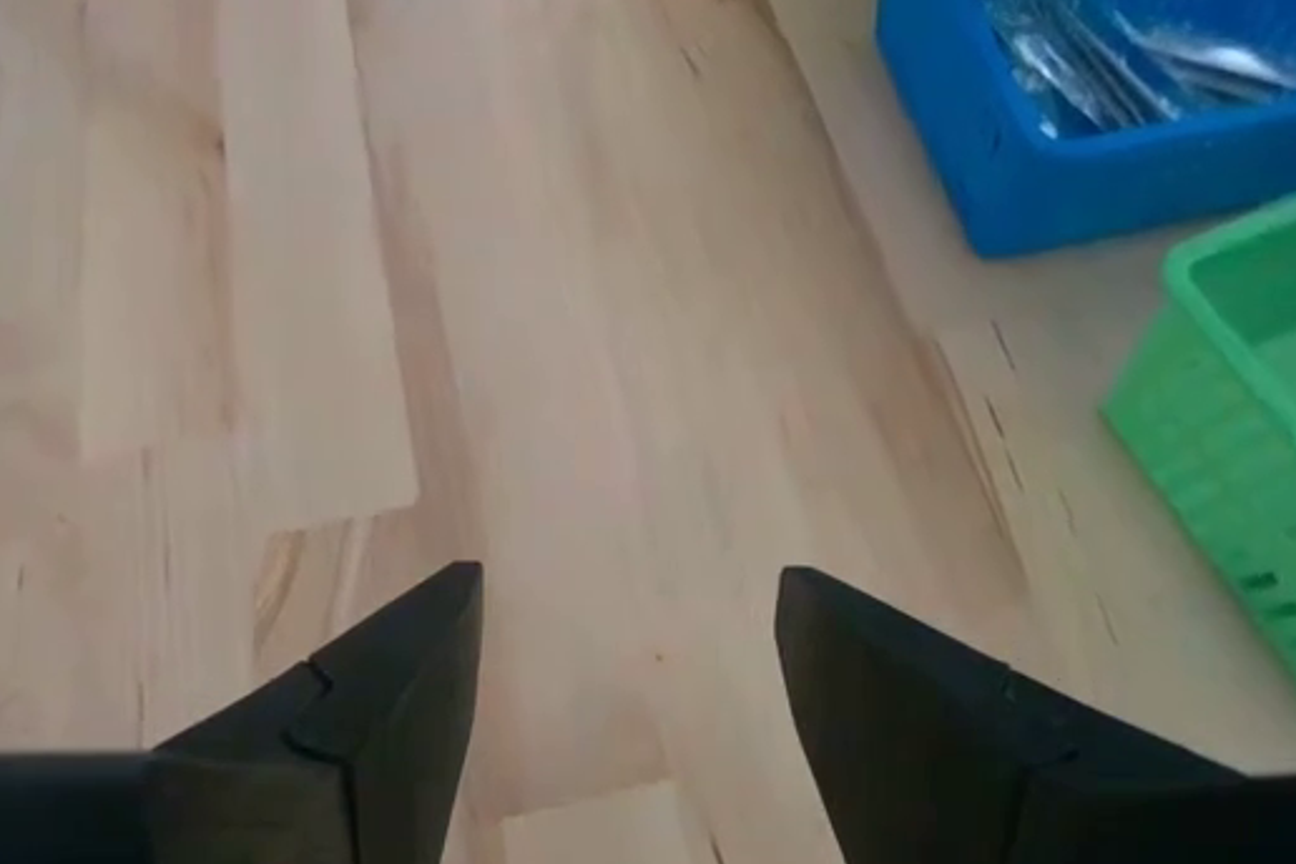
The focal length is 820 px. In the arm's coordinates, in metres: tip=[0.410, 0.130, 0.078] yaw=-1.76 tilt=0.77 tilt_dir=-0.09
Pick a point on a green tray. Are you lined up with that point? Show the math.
Green tray: pixel (1242, 403)
Spot straight below the gripper: (652, 682)
Error right in the image: about 0.113 m
Error up in the image: about 0.044 m
Image right, in the arm's axes = (cos(yaw), sin(yaw)) = (cos(-1.76), sin(-1.76)) = (-0.188, -0.982)
Image up, in the arm's axes = (-sin(yaw), cos(yaw)) = (0.982, -0.188)
Move = error right * image right + error up * image up = 0.113 * (-0.188, -0.982) + 0.044 * (0.982, -0.188) = (0.022, -0.119) m
Goal = tip + move = (0.410, 0.130) + (0.022, -0.119) = (0.432, 0.011) m
Distance to move = sqrt(0.022^2 + (-0.119)^2) = 0.121 m
Lined up (within 0.02 m)? 0.121 >= 0.02, so no
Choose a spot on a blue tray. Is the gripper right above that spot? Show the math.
Blue tray: pixel (1046, 194)
Spot straight below the gripper: (652, 682)
Error right in the image: about 0.097 m
Error up in the image: about 0.106 m
Image right, in the arm's axes = (cos(yaw), sin(yaw)) = (cos(-1.76), sin(-1.76)) = (-0.188, -0.982)
Image up, in the arm's axes = (-sin(yaw), cos(yaw)) = (0.982, -0.188)
Move = error right * image right + error up * image up = 0.097 * (-0.188, -0.982) + 0.106 * (0.982, -0.188) = (0.086, -0.115) m
Goal = tip + move = (0.410, 0.130) + (0.086, -0.115) = (0.496, 0.015) m
Distance to move = sqrt(0.086^2 + (-0.115)^2) = 0.144 m
Lined up (within 0.02 m)? 0.144 >= 0.02, so no
